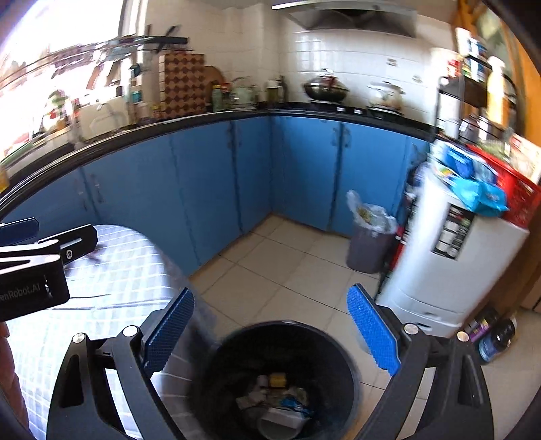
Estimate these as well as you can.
the plastic liner at column 369, row 244 z distance from camera - 38.4 inches
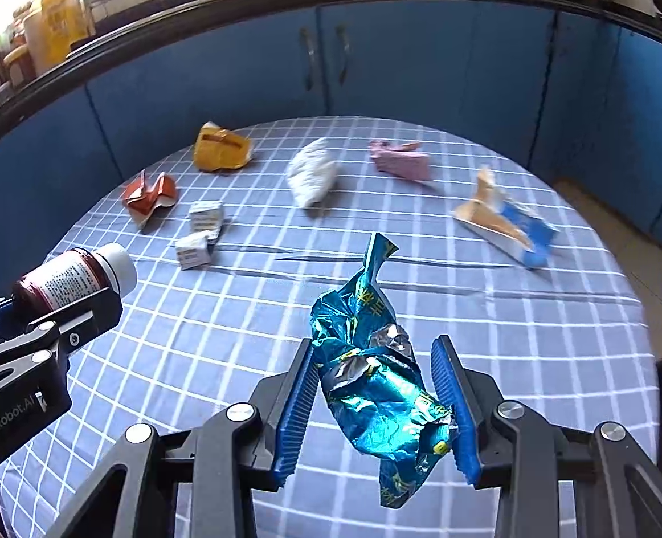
the crinkled teal foil wrapper at column 376, row 366 z distance from camera - 3.9 inches
